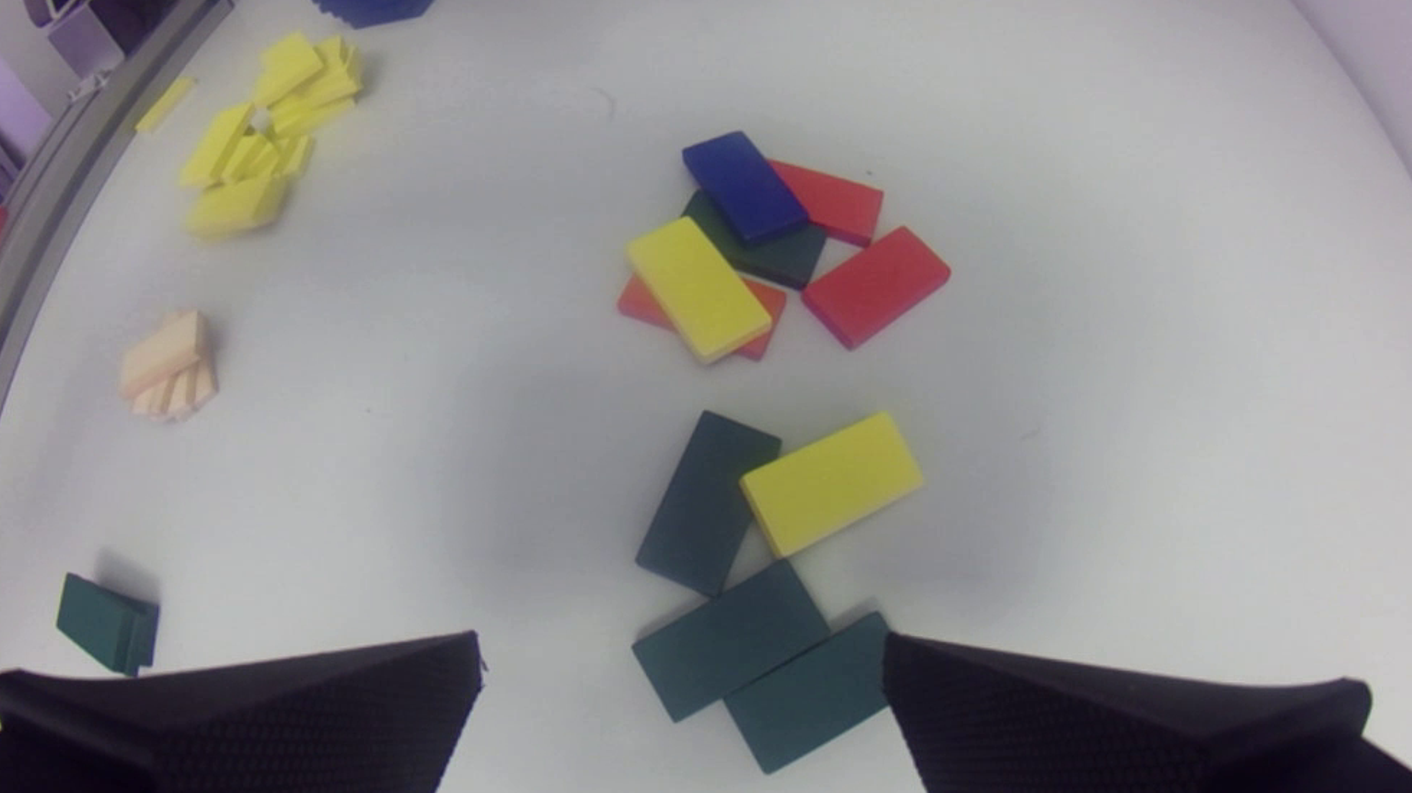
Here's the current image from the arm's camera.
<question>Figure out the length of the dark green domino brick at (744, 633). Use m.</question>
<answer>0.041 meters</answer>
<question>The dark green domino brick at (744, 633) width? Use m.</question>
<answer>0.021 meters</answer>
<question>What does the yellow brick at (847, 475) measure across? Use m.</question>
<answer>0.021 meters</answer>
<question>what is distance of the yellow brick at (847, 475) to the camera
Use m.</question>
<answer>0.155 meters</answer>
